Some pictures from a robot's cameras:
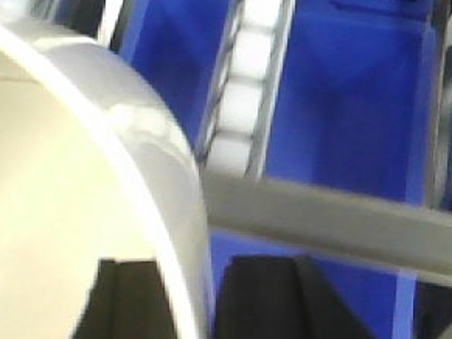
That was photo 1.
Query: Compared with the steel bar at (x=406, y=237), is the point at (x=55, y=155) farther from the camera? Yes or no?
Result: no
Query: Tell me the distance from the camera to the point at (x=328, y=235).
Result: 45.9 centimetres
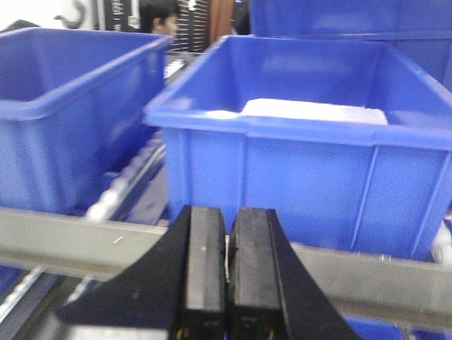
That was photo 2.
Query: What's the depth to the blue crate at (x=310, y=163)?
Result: 38.5 centimetres
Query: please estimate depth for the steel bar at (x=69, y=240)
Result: 46.1 centimetres
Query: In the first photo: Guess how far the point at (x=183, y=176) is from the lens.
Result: 12.1 centimetres
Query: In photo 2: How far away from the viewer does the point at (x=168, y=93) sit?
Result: 43.4 centimetres
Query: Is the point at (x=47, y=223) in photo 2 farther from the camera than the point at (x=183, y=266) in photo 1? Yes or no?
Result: yes
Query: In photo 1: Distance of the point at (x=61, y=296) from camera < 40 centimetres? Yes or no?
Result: yes
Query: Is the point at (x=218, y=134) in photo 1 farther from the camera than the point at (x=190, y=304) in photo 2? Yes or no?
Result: yes
